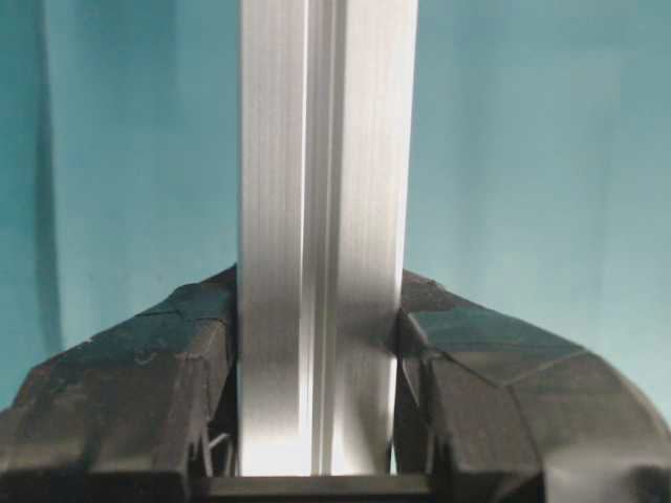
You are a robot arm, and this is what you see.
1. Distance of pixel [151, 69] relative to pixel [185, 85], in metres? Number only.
0.022
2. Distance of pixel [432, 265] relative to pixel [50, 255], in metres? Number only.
0.230
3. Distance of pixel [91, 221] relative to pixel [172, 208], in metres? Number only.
0.050
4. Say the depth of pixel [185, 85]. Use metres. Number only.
0.383
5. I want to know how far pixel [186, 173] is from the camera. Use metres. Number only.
0.392
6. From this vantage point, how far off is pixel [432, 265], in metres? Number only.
0.398
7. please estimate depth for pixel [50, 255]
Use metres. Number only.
0.403
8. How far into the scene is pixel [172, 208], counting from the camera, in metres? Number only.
0.397
